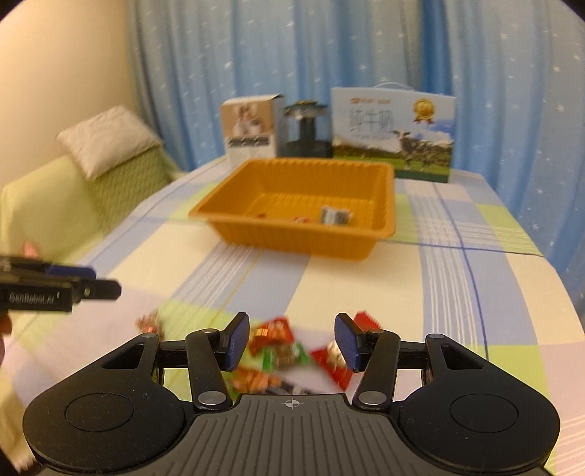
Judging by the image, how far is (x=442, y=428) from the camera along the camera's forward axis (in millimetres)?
42

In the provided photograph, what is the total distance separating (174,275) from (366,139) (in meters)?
0.475

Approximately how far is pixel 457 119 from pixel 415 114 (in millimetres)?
223

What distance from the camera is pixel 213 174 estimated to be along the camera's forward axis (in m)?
0.686

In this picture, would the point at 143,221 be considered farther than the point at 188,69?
No

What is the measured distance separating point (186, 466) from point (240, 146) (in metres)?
0.691

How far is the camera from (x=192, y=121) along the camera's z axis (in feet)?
3.970

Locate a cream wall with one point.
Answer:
[65,73]

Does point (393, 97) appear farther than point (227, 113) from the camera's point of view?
No

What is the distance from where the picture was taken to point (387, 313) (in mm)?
274

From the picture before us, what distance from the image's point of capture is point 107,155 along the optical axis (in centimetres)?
97.7

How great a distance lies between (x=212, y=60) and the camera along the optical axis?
37.85 inches

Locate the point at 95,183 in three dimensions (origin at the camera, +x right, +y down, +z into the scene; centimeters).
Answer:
(-89.5, -31.7, 99.3)

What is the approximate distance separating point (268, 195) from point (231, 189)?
90 mm

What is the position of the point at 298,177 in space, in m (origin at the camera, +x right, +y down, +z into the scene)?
(0.013, -0.139, 0.488)

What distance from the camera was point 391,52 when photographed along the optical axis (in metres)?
0.542

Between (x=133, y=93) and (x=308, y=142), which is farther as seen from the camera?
(x=133, y=93)

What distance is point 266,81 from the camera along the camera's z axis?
88.3cm
